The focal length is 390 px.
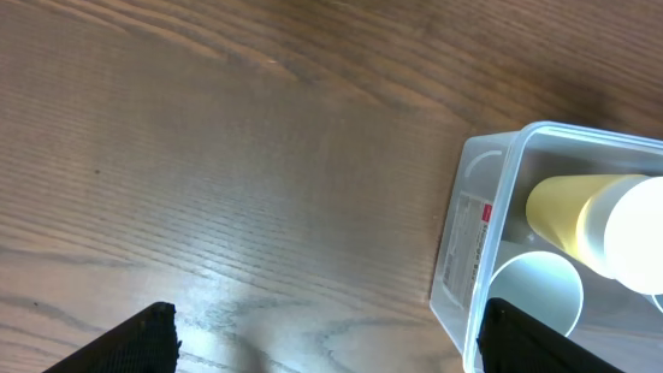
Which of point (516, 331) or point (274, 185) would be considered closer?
point (516, 331)

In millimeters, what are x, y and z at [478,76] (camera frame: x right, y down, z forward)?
(127, -95, 340)

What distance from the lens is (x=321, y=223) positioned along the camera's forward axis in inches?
13.33

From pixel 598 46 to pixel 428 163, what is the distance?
186mm

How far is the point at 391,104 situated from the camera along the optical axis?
13.09 inches

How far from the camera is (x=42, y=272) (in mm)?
312

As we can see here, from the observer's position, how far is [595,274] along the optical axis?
1.247ft

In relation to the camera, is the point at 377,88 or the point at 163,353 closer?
the point at 163,353

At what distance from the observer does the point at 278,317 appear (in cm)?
34.5

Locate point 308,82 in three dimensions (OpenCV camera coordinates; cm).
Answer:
(-1.9, -8.6, 32.1)

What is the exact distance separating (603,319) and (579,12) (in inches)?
11.46

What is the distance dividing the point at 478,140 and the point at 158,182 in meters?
0.265

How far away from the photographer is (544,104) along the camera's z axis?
35.1 centimetres

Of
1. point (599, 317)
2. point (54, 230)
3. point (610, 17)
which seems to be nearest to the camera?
point (54, 230)

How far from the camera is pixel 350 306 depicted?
0.352 m

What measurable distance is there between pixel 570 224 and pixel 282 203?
0.218 metres

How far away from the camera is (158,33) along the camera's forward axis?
0.984 feet

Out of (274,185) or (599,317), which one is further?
(599,317)

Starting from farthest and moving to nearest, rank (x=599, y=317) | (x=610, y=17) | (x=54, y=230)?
(x=599, y=317)
(x=610, y=17)
(x=54, y=230)

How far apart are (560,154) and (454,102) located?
0.107 metres

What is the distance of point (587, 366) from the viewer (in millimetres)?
62

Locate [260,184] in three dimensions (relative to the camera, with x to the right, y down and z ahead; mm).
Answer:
(-60, -2, 327)

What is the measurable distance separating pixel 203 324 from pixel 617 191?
32.7 centimetres
